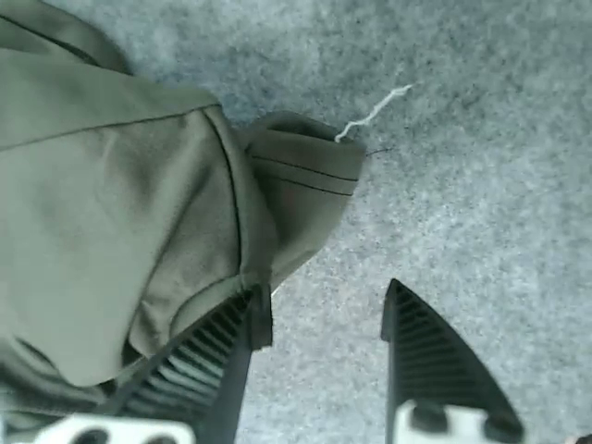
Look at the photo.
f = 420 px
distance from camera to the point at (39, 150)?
Approx. 10.9 centimeters

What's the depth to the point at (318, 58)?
Approx. 16.2 centimeters

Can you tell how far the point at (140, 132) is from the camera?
Approx. 11.2 centimeters

